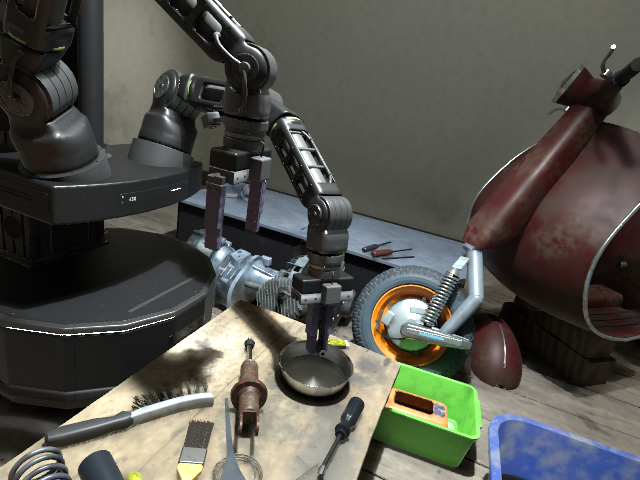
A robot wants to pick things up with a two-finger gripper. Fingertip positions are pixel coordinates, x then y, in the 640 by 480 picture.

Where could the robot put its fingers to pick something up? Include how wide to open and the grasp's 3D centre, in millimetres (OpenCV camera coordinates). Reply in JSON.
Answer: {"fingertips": [[323, 429], [360, 439]], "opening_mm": 64, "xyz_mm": [37, 331, 729]}

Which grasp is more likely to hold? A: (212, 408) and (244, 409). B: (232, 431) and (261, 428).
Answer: B

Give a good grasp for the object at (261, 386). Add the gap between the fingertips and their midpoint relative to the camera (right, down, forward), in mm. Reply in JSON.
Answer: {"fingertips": [[231, 418], [263, 418]], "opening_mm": 52, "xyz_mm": [-119, 294, 705]}

